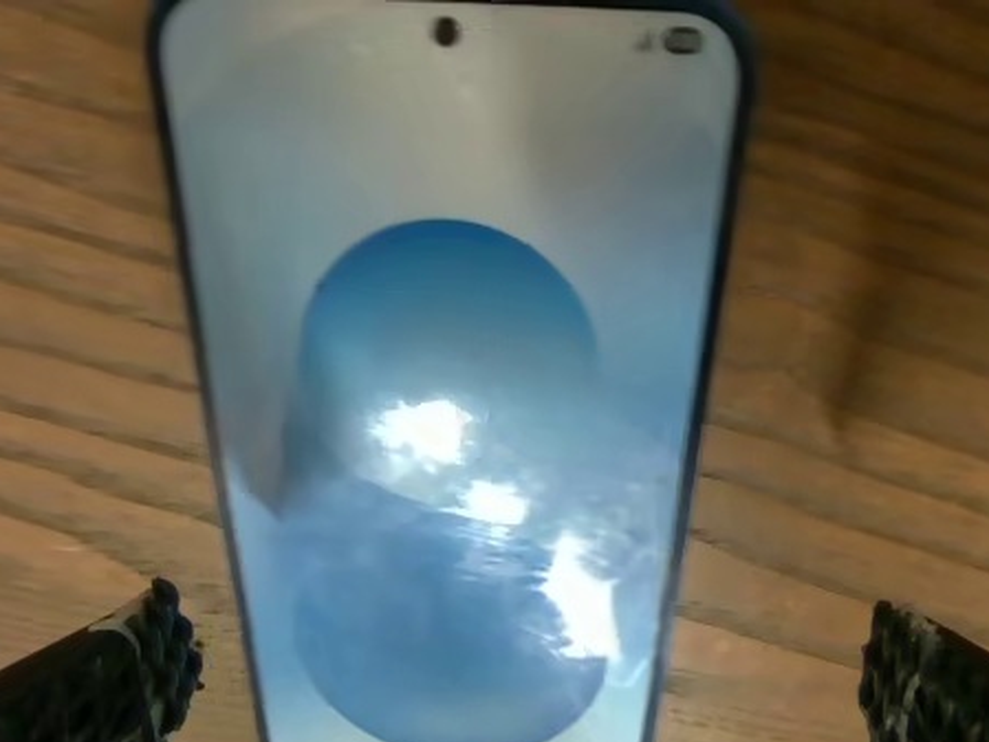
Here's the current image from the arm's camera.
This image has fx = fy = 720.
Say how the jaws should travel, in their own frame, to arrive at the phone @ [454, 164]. left by 0.4 in, up by 2.3 in and forward by 1.0 in
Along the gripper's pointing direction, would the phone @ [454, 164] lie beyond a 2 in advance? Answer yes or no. no
